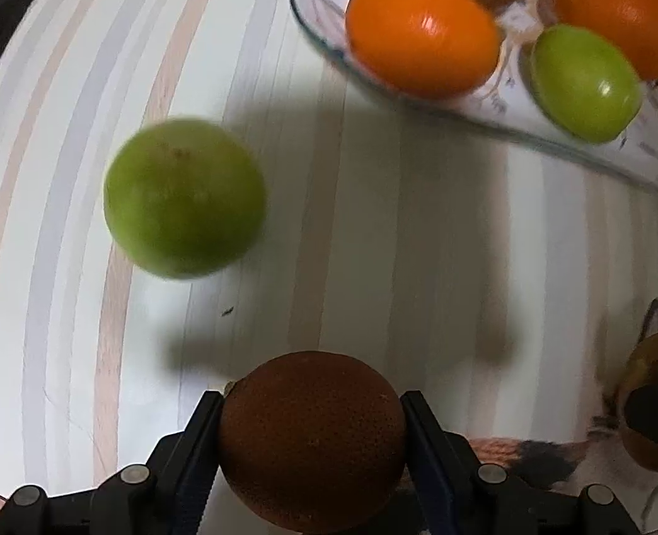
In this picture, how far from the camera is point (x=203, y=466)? 8.1 cm or so.
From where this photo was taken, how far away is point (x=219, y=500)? Maybe 13.4 cm.
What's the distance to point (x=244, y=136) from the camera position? Point (x=244, y=136) sits about 15.8 cm away.
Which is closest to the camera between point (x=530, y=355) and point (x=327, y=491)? Point (x=327, y=491), it seems.
